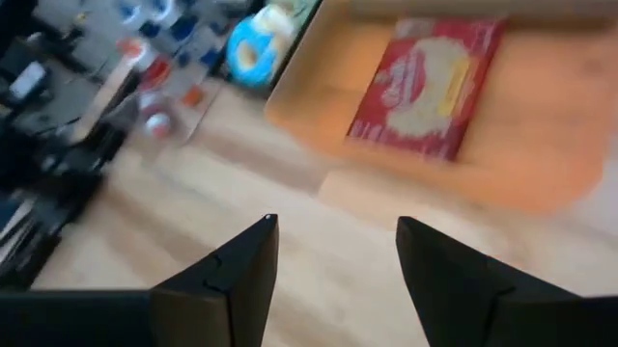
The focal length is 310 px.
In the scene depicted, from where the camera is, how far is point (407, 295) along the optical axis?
0.25m

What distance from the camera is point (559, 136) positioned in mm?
249

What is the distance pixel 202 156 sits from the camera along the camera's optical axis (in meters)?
0.42

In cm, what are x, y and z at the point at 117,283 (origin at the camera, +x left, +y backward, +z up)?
(24.2, -39.4, -13.8)

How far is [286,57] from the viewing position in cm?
35.3

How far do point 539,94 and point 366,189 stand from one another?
169 millimetres

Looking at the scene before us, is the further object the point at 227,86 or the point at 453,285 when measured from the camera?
the point at 227,86

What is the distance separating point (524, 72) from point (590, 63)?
45 millimetres

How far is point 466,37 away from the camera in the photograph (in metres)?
0.30

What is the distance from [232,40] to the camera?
1.183 feet

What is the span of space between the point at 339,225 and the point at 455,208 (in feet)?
0.34

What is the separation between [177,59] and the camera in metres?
0.43

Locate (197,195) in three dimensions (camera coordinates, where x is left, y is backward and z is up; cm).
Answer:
(14.0, -39.5, -2.5)

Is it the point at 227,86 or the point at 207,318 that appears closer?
the point at 207,318

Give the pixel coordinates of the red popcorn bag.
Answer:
(431, 82)

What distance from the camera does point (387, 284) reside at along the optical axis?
261mm

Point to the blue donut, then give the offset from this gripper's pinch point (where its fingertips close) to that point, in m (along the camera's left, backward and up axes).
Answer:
(253, 50), offset (0.073, -0.242, 0.158)

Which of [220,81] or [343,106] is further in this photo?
[220,81]

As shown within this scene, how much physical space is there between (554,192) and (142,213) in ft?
1.50
